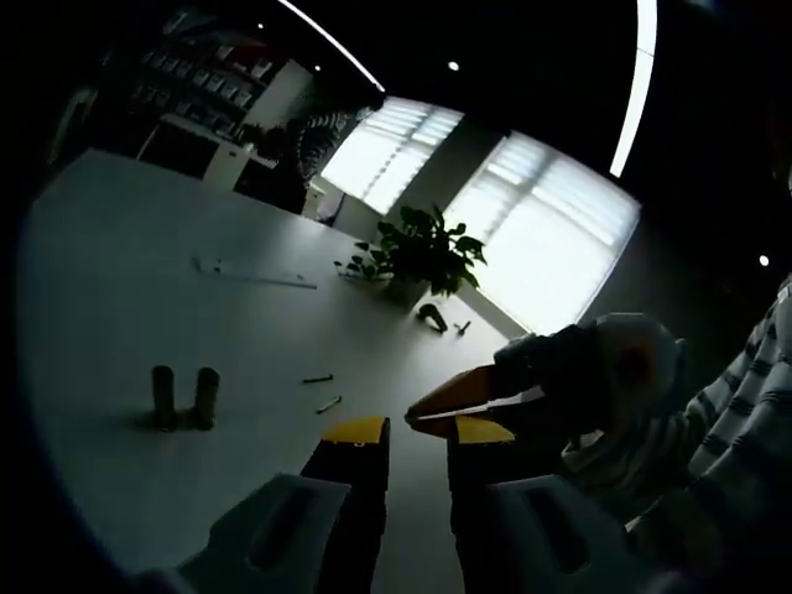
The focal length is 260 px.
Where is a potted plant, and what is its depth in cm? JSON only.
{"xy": [422, 256], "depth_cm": 87.3}
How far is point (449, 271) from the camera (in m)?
0.898
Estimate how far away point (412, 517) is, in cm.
22.2
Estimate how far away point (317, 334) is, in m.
0.430
